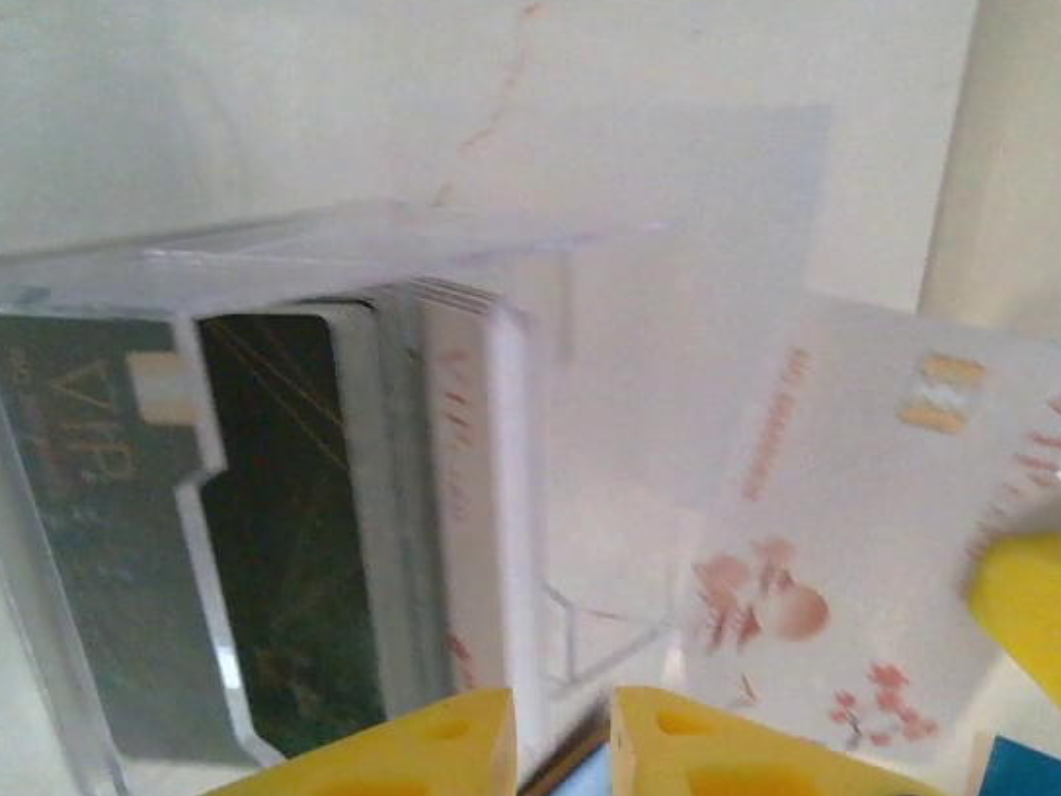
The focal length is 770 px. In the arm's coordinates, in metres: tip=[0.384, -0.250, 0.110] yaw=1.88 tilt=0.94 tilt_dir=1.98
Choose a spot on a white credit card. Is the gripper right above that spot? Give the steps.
White credit card: pixel (863, 537)
Where the gripper would land: (293, 584)
Offset right in the image ≈ 0.058 m
Offset up in the image ≈ 0.005 m
Image right, in the arm's axes = (cos(yaw), sin(yaw)) = (cos(1.88), sin(1.88)) = (-0.304, 0.953)
Image up, in the arm's axes = (-sin(yaw), cos(yaw)) = (-0.953, -0.304)
Move = offset right × image right + offset up × image up = 0.058 × (-0.304, 0.953) + 0.005 × (-0.953, -0.304) = (-0.022, 0.054) m
Goal = tip + move = (0.384, -0.250) + (-0.022, 0.054) = (0.362, -0.196) m
Distance to move = √((-0.022)² + 0.054²) = 0.058 m
Lined up (within 0.02 m)? 0.058 ≥ 0.02, so no
